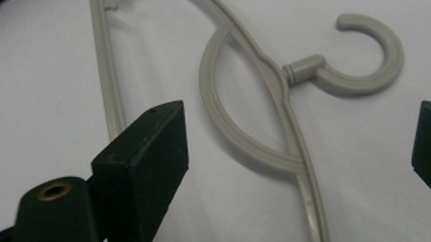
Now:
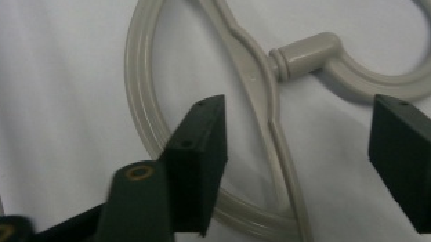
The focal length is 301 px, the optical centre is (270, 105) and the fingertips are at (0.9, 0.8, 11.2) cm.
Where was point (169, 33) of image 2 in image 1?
[222, 65]
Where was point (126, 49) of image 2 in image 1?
[199, 74]
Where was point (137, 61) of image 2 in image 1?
[207, 79]
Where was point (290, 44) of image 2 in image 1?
[295, 62]
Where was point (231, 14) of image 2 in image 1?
[259, 50]
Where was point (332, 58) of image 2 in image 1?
[320, 68]
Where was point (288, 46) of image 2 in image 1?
[293, 63]
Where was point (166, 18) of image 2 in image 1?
[220, 57]
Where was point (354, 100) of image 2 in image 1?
[338, 94]
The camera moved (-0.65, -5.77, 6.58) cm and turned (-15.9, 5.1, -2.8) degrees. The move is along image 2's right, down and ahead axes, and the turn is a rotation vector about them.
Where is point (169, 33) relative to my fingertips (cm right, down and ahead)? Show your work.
Same point in image 1: (222, 65)
Lens distortion: small
Without the rotation = (222, 65) rotated by (15.9, -5.1, 2.8) degrees = (193, -31)
Shift in y = -31 − 33 = -64 px
Pixels from centre = -31 − 105 = -136 px
Depth = (focal length × move down − pixels from centre × move ahead) / shift = (301 × (-5.77) − (-136) × 6.58) / (-64) = (-1736.77 − (-894.88)) / (-64) = -841.89 / (-64) = 13.2 cm
Right of the camera = (x − centre x) × depth / focal length = (169 − 270) × 13.2 / 301 = -4.4 cm
Down from the camera = (y − centre y) × depth / focal length = (33 − 105) × 13.2 / 301 = -3.2 cm
From the fingertips = (right, down, depth) − fingertips = (-4.4, -3.2, 13.2) − (0.9, 0.8, 11.2) = (-5.3, -4.0, 2.0) cm
Is that point where the fingertips would close? no
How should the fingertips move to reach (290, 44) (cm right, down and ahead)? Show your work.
Same point in image 1: (295, 62)
Lens distortion: small
Without the rotation = (295, 62) rotated by (15.9, -5.1, 2.8) degrees = (273, -28)
Shift in y = -28 − 44 = -72 px
Pixels from centre = -28 − 105 = -133 px
Depth = (focal length × move down − pixels from centre × move ahead) / shift = (301 × (-5.77) − (-133) × 6.58) / (-72) = (-1736.77 − (-875.14)) / (-72) = -861.63 / (-72) = 12.0 cm
Right of the camera = (x − centre x) × depth / focal length = (290 − 270) × 12.0 / 301 = 0.8 cm
Down from the camera = (y − centre y) × depth / focal length = (44 − 105) × 12.0 / 301 = -2.4 cm
From the fingertips = (right, down, depth) − fingertips = (0.8, -2.4, 12.0) − (0.9, 0.8, 11.2) = (-0.1, -3.2, 0.8) cm
Is that point where the fingertips would close? no
